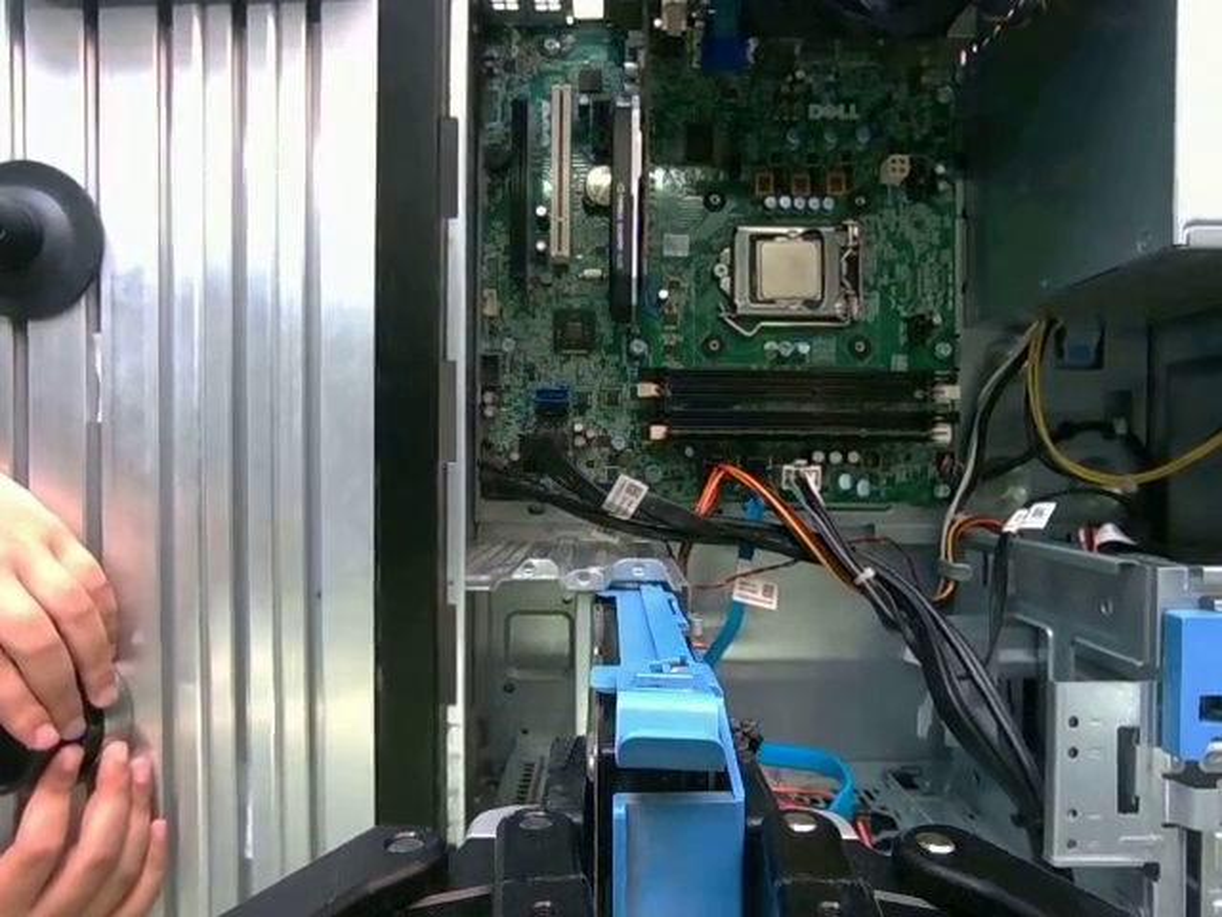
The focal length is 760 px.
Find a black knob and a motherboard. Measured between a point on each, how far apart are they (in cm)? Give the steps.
Black knob: pixel (52, 239), depth ≈ 39.5 cm
Motherboard: pixel (718, 230), depth ≈ 38.5 cm
Offset across the image ≈ 35.0 cm
Depth offset = 39.5 - 38.5 = 1.0 cm
Straight-line distance = √(offset across the image² + depth offset²) = √(35.0² + 1.0²) = 35.0 cm
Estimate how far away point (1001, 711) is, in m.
0.291
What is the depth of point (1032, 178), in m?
0.331
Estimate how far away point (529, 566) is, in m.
0.255
